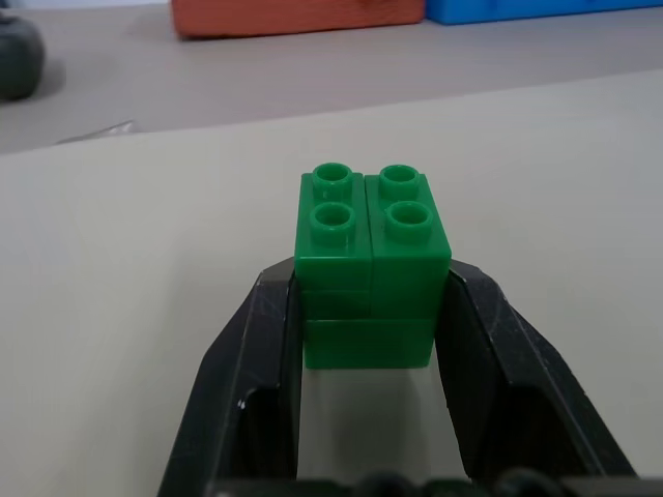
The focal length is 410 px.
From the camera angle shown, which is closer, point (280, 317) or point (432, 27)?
point (280, 317)

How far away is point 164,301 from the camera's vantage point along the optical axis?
0.121m

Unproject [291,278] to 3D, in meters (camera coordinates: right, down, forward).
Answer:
(-0.008, 0.006, 0.083)

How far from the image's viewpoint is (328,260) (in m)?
0.080

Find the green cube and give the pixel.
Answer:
(371,260)

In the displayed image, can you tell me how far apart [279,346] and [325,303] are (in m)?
0.021

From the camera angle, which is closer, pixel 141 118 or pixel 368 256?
pixel 368 256

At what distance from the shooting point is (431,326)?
91 mm

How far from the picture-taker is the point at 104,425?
0.093 metres

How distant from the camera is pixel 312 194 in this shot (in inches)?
3.81

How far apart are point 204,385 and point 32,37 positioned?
0.854 feet

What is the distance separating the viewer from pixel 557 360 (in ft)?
0.211

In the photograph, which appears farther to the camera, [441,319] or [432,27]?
[432,27]

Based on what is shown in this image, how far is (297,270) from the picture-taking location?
8.2 centimetres

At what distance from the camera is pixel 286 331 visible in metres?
0.071

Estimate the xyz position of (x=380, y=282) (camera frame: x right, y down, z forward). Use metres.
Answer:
(0.010, 0.007, 0.082)

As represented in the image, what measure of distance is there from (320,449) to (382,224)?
0.164 feet
